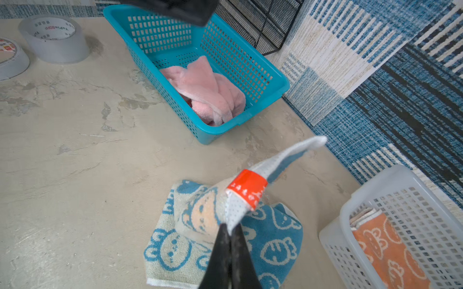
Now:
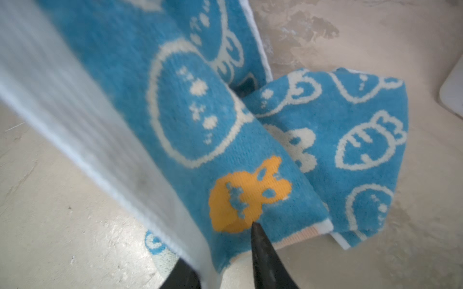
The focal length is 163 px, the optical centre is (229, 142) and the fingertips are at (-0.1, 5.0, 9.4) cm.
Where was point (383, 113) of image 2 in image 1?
[289, 239]
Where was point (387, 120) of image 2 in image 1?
[290, 243]
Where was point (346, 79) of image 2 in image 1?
[278, 216]
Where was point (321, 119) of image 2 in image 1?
[261, 228]
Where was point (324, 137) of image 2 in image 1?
[259, 238]
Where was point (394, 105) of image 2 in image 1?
[295, 237]
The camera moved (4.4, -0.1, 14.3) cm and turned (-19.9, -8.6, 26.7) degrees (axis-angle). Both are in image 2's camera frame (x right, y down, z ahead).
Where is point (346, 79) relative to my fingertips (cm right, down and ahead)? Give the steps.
Match in image 1: (278, 216)
Lens distortion: small, but non-square pixels can throw off triangulation
Estimated depth ≈ 12.7 cm
Right of the camera ≈ 9.2 cm
Down from the camera ≈ -4.6 cm
From the fingertips = (right, down, depth) - fingertips = (9.2, -4.6, 12.7) - (-0.1, 5.0, 9.4) = (9.3, -9.6, 3.3) cm
Between the fingers? no
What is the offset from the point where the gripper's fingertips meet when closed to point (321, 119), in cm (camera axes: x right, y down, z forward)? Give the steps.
Match in image 1: (261, 228)
Lens distortion: small, but non-square pixels can throw off triangulation
Estimated depth ≈ 13.2 cm
Right of the camera ≈ 7.5 cm
Down from the camera ≈ -1.7 cm
From the fingertips = (right, down, depth) - fingertips = (7.5, -1.7, 13.2) - (-0.1, 5.0, 9.4) = (7.6, -6.7, 3.8) cm
Between the fingers? no
